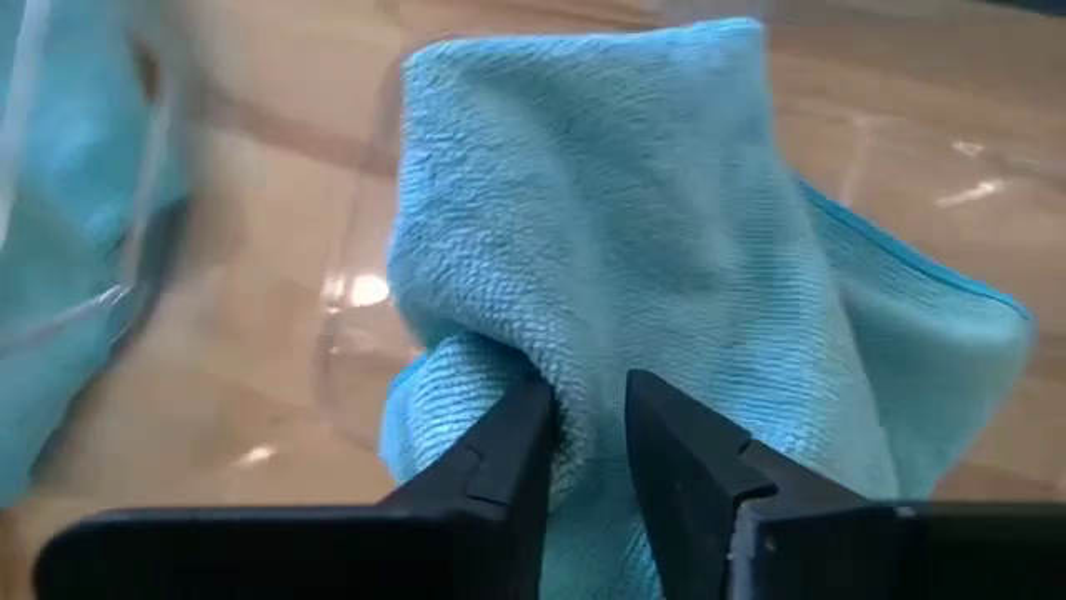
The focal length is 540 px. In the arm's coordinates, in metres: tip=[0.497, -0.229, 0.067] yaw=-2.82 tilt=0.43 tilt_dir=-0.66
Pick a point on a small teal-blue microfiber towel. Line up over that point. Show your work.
Small teal-blue microfiber towel: pixel (620, 244)
Going straight down, the gripper lands at: (595, 393)
Gap right in the picture ≈ 0.003 m
Gap up in the picture ≈ 0.031 m
Picture right, in the arm's axes = (cos(yaw), sin(yaw)) = (cos(-2.82), sin(-2.82)) = (-0.949, -0.316)
Picture up, in the arm's axes = (-sin(yaw), cos(yaw)) = (0.316, -0.949)
Move = gap right · picture right + gap up · picture up = 0.003 · (-0.949, -0.316) + 0.031 · (0.316, -0.949) = (0.007, -0.030) m
Goal = tip + move = (0.497, -0.229) + (0.007, -0.030) = (0.504, -0.259) m
Distance to move = √(0.007² + (-0.030)²) = 0.031 m
Already lined up (within 0.02 m)? 0.031 ≥ 0.02, so no
